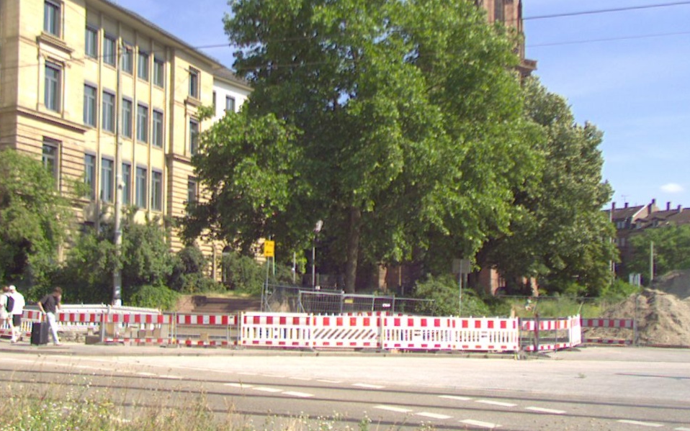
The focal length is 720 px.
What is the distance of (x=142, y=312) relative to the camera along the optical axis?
2542 cm

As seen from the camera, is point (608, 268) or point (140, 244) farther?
point (608, 268)

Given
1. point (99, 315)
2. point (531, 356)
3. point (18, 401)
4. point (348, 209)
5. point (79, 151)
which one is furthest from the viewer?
point (79, 151)

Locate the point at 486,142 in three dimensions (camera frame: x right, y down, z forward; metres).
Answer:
(6.73, -3.38, 37.05)

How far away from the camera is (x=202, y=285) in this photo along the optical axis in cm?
5032

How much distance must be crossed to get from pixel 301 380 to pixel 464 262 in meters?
27.7

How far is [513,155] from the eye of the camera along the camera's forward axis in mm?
38296

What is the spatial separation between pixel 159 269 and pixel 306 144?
35.2 ft

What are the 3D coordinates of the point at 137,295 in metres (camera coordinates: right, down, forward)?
(-8.66, 3.22, 28.99)

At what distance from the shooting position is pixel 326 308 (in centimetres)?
4077

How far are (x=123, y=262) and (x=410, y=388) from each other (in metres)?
18.9

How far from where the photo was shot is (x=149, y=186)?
1944 inches

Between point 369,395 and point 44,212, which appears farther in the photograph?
point 44,212

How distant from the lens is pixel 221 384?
12.0 metres

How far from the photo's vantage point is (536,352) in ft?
75.5

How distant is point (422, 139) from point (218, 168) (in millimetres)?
9880

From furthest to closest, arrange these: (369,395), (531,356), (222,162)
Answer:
1. (222,162)
2. (531,356)
3. (369,395)

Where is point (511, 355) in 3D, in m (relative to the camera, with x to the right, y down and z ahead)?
(4.84, 4.09, 22.11)

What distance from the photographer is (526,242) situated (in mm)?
44793

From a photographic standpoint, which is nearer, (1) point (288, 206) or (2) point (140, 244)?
(2) point (140, 244)

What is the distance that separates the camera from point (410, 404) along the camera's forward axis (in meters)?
10.4

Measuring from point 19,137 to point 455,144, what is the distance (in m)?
23.0

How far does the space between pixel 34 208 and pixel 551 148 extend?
27.9 metres
